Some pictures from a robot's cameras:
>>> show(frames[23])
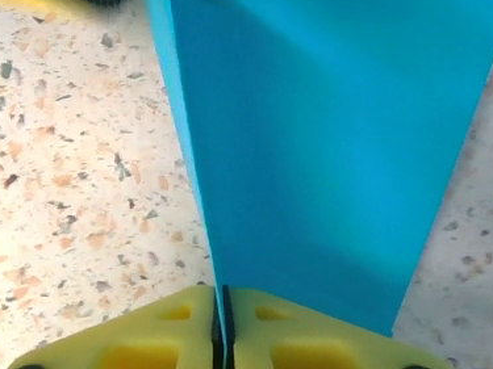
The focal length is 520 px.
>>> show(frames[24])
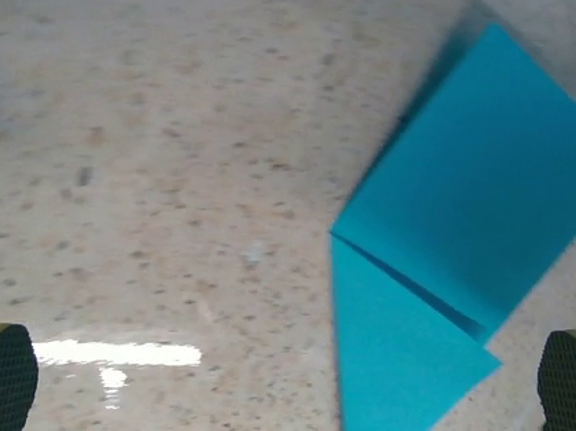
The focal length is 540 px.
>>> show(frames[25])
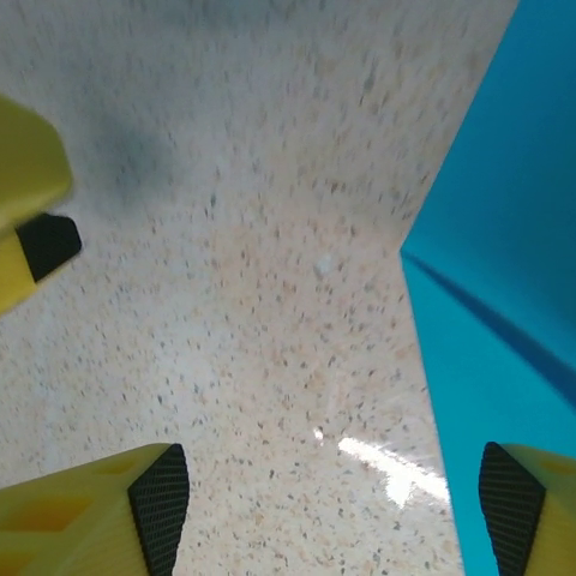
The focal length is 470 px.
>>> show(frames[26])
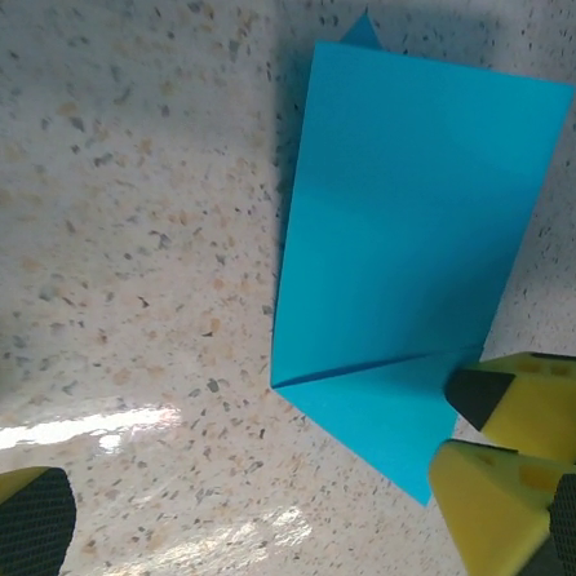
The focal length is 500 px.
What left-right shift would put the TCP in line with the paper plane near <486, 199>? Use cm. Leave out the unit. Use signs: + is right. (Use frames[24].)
+8.0

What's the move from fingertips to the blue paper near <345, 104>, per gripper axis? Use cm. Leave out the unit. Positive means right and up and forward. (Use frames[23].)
(+3.0, +2.1, +4.5)

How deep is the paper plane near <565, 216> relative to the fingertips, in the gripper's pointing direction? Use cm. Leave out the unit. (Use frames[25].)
7.2

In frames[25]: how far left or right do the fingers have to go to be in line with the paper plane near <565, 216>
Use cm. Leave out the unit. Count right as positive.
+7.2

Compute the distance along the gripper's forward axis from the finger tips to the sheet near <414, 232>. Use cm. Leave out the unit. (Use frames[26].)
8.7

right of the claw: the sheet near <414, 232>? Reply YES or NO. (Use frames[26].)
YES.

